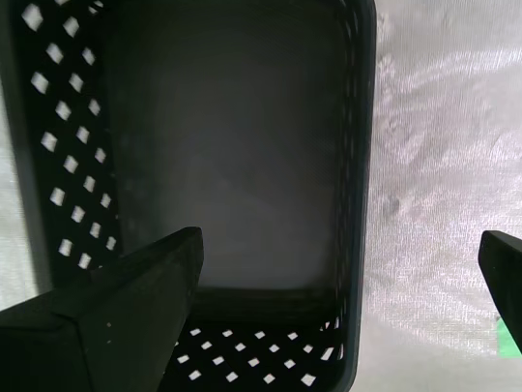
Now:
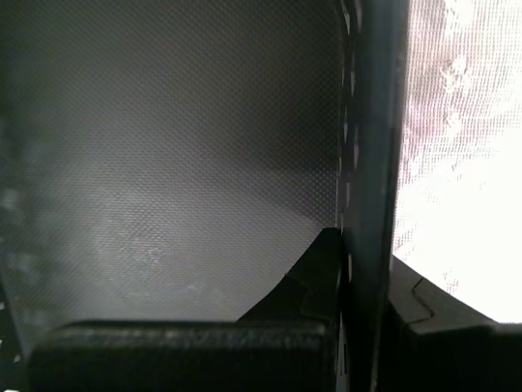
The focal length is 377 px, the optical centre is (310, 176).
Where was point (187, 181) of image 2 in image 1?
[249, 129]
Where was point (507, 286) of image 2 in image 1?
[453, 202]
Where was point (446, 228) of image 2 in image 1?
[410, 161]
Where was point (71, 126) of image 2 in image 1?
[182, 95]
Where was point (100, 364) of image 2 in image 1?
on the gripper
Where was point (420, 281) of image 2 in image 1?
on the gripper
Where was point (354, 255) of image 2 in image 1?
on the gripper
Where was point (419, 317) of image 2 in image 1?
on the gripper
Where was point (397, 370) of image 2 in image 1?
on the gripper
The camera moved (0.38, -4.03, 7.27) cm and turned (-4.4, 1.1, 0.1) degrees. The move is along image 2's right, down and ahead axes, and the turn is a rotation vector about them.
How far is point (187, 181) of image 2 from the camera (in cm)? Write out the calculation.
Same point in image 1: (249, 129)
Lens distortion: small
With the camera's turn undone = (249, 129) rotated by (4.4, -1.1, -0.1) degrees = (241, 99)
Shift in y = 99 - 181 = -82 px
Pixels from centre = 99 - 176 = -77 px
Depth = (focal length × move down - pixels from centre × move ahead) / shift = (377 × (-4.03) - (-77) × 7.27) / (-82) = (-1519.31 - (-559.79)) / (-82) = -959.52 / (-82) = 11.7 cm
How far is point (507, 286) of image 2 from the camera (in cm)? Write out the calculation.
Same point in image 1: (453, 202)
Lens distortion: small
With the camera's turn undone = (453, 202) rotated by (4.4, -1.1, -0.1) degrees = (444, 173)
Shift in y = 173 - 286 = -113 px
Pixels from centre = 173 - 176 = -3 px
Depth = (focal length × move down - pixels from centre × move ahead) / shift = (377 × (-4.03) - (-3) × 7.27) / (-113) = (-1519.31 - (-21.81)) / (-113) = -1497.5 / (-113) = 13.3 cm
